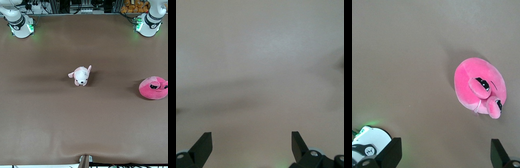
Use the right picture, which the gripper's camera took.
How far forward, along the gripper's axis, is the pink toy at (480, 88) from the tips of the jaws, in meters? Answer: 0.20 meters.
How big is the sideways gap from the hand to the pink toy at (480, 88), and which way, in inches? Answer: 3 inches to the right.
